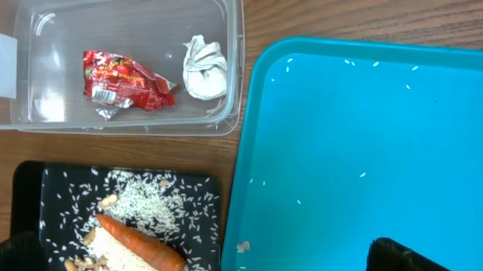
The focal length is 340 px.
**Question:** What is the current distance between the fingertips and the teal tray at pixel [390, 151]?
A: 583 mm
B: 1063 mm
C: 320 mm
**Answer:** C: 320 mm

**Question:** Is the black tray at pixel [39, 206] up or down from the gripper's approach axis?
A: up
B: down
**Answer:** B: down

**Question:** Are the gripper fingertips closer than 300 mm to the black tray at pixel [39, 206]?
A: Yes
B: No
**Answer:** B: No

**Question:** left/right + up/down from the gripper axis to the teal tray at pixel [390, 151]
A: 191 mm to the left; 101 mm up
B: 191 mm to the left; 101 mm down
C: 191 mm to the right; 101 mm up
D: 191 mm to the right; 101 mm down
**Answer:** D: 191 mm to the right; 101 mm down

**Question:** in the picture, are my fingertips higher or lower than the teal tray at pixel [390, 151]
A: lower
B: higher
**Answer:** A: lower

